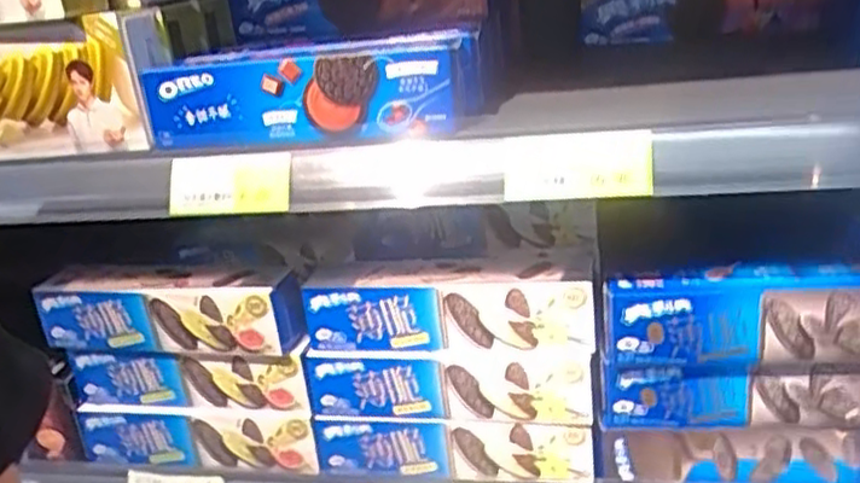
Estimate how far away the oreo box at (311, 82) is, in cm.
55.4
